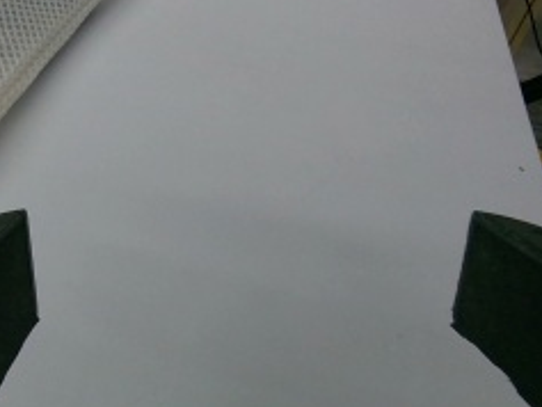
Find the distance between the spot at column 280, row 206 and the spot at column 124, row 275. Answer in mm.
65 mm
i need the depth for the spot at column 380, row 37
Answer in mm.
288 mm
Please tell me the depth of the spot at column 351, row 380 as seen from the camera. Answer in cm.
15.1 cm
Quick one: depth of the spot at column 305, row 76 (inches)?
10.0 in
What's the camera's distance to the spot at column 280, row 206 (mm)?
193 mm
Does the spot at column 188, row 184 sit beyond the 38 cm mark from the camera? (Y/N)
N
